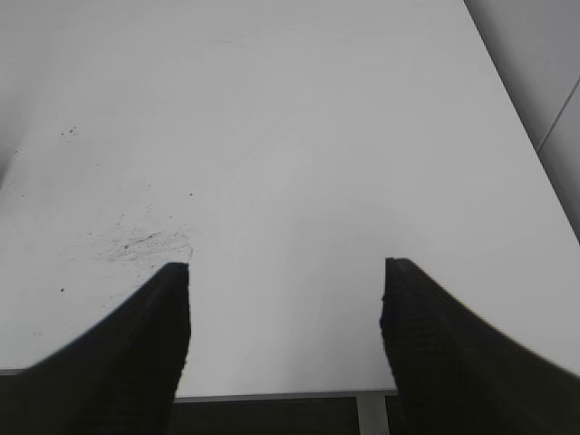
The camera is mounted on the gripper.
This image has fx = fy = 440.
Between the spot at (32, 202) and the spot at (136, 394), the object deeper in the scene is the spot at (32, 202).
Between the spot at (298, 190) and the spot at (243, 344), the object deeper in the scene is the spot at (298, 190).
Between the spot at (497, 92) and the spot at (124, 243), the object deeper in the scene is the spot at (497, 92).
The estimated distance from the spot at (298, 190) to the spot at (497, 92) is 25.4 cm.
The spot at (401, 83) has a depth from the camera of 50.9 cm.
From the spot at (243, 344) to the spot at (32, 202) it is 25.9 cm.
